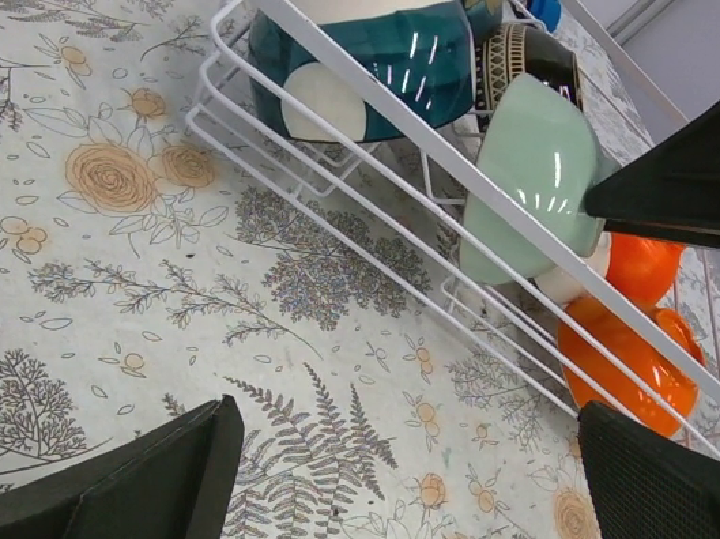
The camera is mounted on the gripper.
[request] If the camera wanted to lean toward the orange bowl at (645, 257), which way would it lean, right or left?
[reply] right
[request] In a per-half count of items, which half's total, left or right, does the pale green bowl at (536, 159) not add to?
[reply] left
